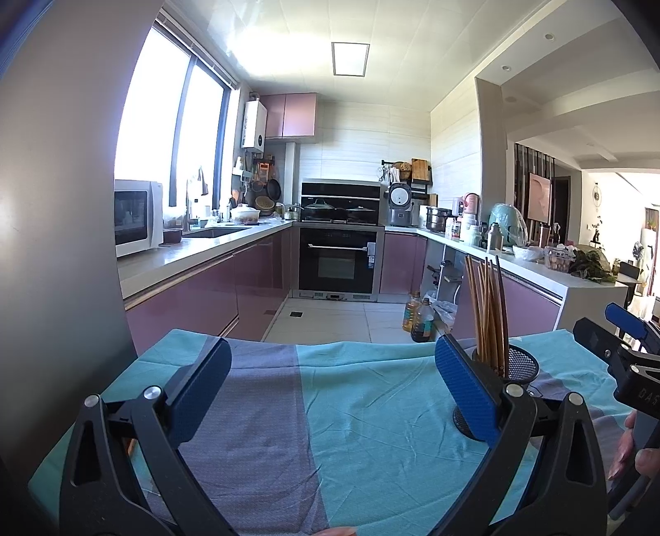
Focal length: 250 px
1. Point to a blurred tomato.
I can't see the blurred tomato here.
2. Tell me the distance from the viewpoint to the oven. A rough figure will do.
I'd estimate 2.4 m.
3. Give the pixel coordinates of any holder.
(516, 371)
